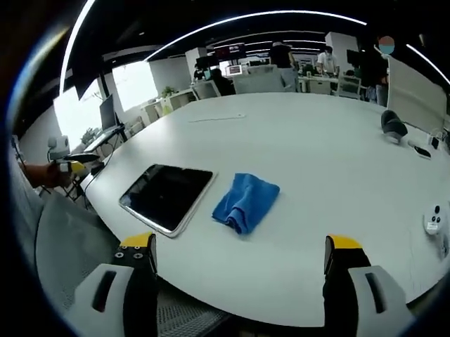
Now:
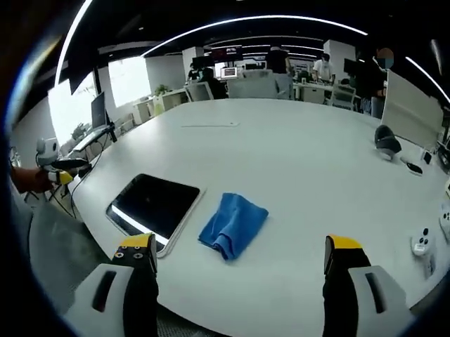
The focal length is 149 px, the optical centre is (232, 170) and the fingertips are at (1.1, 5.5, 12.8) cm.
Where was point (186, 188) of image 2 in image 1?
[199, 172]
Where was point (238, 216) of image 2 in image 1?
[251, 192]
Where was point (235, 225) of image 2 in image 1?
[248, 199]
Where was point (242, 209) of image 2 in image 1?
[254, 186]
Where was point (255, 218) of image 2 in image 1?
[267, 194]
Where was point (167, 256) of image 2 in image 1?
[180, 236]
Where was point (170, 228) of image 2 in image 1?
[183, 211]
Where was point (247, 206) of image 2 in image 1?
[258, 184]
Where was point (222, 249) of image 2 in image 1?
[236, 222]
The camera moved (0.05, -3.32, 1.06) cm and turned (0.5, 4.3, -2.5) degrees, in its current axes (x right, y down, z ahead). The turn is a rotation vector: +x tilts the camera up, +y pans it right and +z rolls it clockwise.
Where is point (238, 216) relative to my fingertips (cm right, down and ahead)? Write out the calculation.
In image 1: (251, 192)
Lens distortion: too large to triangulate
Depth by eye ≈ 21.5 cm
Right of the camera ≈ 0.9 cm
Down from the camera ≈ 6.9 cm
From the fingertips = (right, down, depth) - fingertips = (0.9, 6.9, 21.5) - (1.1, 5.5, 12.8) = (-0.2, 1.4, 8.7) cm
Between the fingers? no
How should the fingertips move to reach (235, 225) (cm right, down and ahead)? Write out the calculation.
In image 1: (248, 199)
Lens distortion: too large to triangulate
Depth by eye ≈ 20.3 cm
Right of the camera ≈ 0.5 cm
Down from the camera ≈ 7.9 cm
From the fingertips = (right, down, depth) - fingertips = (0.5, 7.9, 20.3) - (1.1, 5.5, 12.8) = (-0.6, 2.4, 7.5) cm
Between the fingers? no
